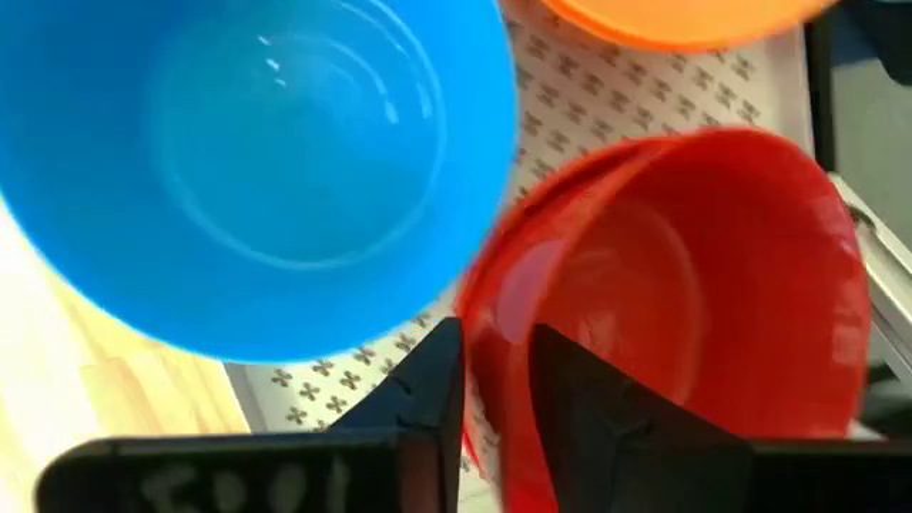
right shift needed to reach the blue bowl at 258,144? True or false?
Answer:
False
right shift needed to reach the red bowl at 676,251? True or false?
Answer:
True
Quick check: fingertips to the blue bowl at 258,144, along the approach axis, how far?
Answer:
0.054m more.
